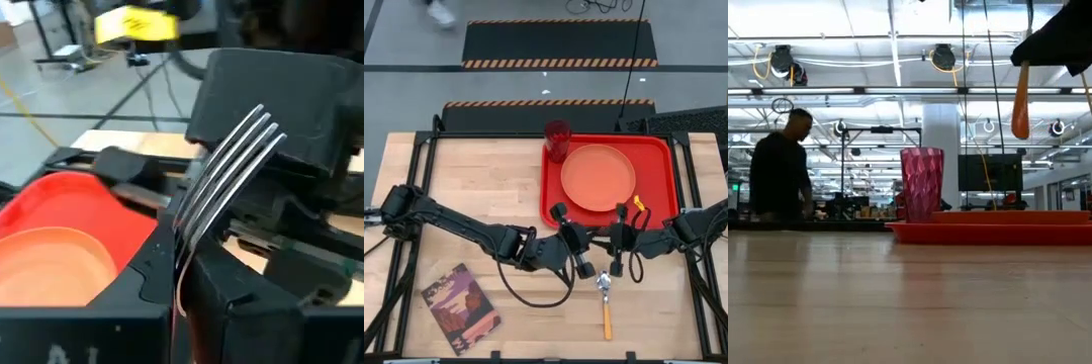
The fork at (230,166) — depth? Tell me briefly.
=> About 0.1 m.
The point at (75,134) or the point at (9,107): which one is nearer the camera? Tell me briefly.
=> The point at (75,134), it seems.
What's the z-distance of the point at (23,50) from the camera? Tell me briefly.
=> Roughly 5.4 m.
Range to the point at (108,236)? Tell me briefly.
=> The point at (108,236) sits about 0.5 m away.
How far is the point at (9,107) from the fork at (230,166)? Tell me briefly.
=> approx 4.1 m
Looking at this photo, what's the depth of the point at (27,59)? Tell me briefly.
=> 5.1 m, roughly.
